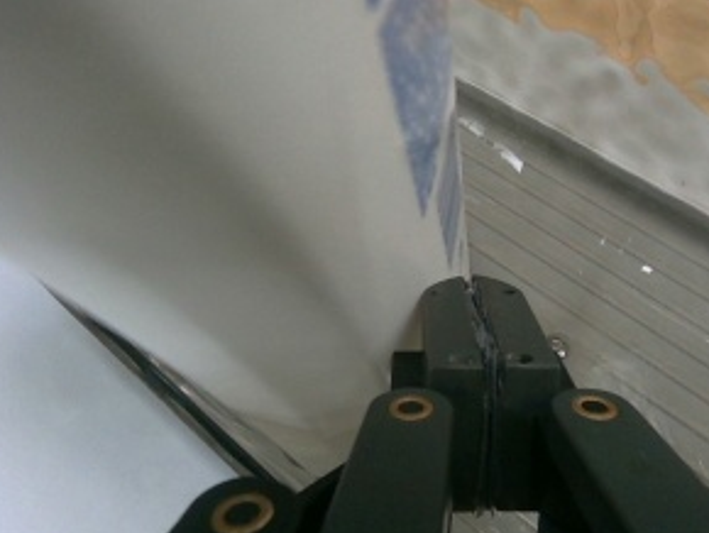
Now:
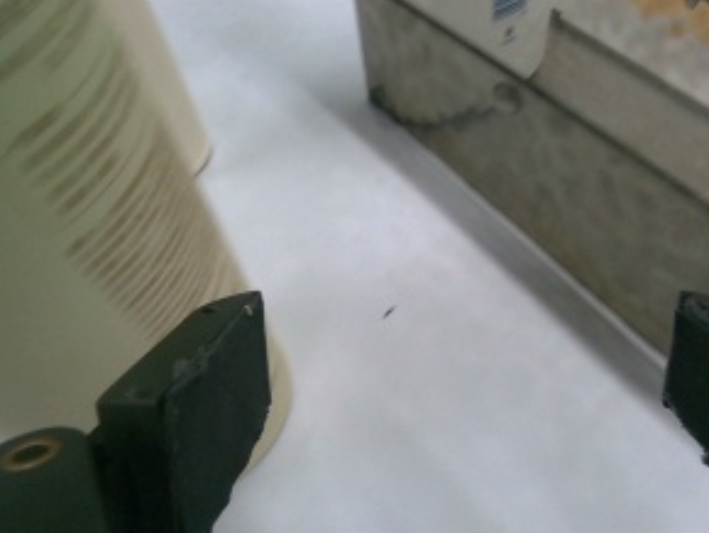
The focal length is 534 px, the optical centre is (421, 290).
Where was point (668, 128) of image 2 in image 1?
[620, 256]
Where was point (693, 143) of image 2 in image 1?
[662, 279]
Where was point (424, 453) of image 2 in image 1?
out of view
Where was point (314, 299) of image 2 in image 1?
out of view
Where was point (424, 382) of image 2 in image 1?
out of view
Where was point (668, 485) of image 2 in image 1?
out of view
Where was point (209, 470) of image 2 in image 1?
on the gripper
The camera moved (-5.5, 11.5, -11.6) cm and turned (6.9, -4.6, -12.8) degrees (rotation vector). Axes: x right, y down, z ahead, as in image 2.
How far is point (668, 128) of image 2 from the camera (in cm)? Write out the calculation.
Same point in image 1: (620, 256)
Lens distortion: small
With the camera's turn undone = (620, 256) rotated by (-6.9, 4.6, 12.8) degrees = (667, 371)
Shift in y = 371 - 128 = 243 px
Pixels from centre = 371 - 290 = 81 px
Depth = (focal length · move down - pixels from centre · move ahead) / shift = (534 · 11.5 - 81 · (-11.6)) / 243 = (6141 - (-939.6)) / 243 = 7080.6 / 243 = 29.1 cm
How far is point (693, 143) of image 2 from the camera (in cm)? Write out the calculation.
Same point in image 1: (662, 279)
Lens distortion: small
With the camera's turn undone = (662, 279) rotated by (-6.9, 4.6, 12.8) degrees = (707, 405)
Shift in y = 405 - 143 = 262 px
Pixels from centre = 405 - 290 = 115 px
Depth = (focal length · move down - pixels from centre · move ahead) / shift = (534 · 11.5 - 115 · (-11.6)) / 262 = (6141 - (-1334)) / 262 = 7475 / 262 = 28.5 cm
